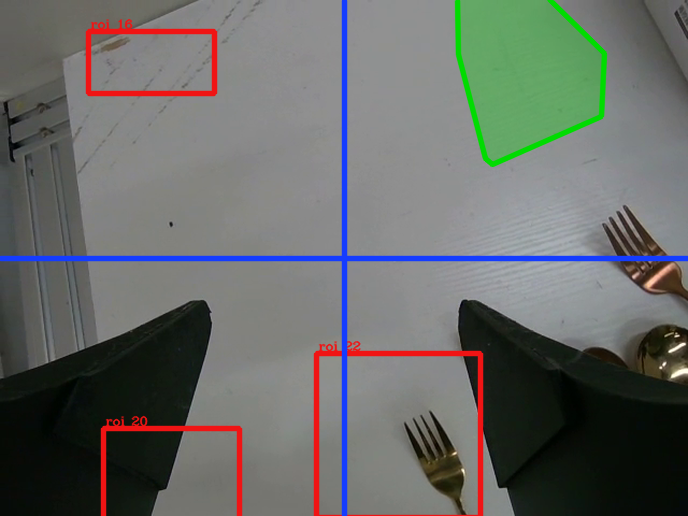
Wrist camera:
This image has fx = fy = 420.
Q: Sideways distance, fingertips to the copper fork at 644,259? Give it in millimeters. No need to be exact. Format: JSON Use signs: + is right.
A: {"right_mm": 197}
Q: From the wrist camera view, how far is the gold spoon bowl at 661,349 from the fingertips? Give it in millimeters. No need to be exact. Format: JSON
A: {"value_mm": 216}
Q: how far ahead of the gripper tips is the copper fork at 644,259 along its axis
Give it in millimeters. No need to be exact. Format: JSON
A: {"value_mm": 88}
